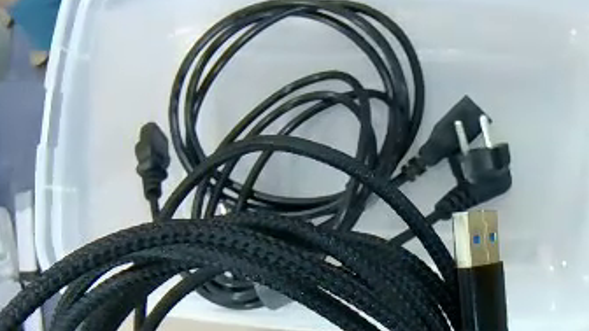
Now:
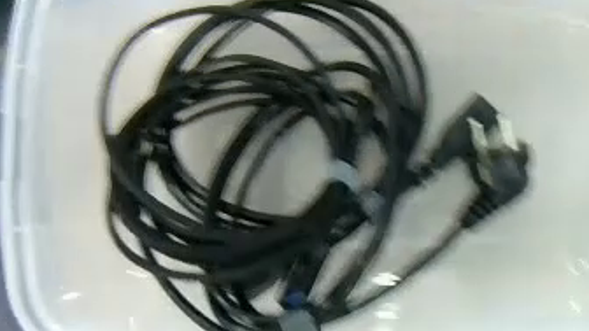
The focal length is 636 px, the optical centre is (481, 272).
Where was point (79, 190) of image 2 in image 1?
[112, 163]
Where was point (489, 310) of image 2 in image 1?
hidden
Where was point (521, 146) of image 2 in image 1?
[502, 146]
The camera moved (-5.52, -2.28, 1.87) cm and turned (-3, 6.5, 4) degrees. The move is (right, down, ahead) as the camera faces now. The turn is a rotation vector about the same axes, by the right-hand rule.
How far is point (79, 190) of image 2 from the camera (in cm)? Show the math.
Same point in image 1: (112, 163)
Lens distortion: too large to triangulate
Depth ≈ 30.6 cm
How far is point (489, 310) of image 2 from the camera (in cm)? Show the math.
Same point in image 1: hidden, so can't triangulate
Depth ≈ 38.9 cm
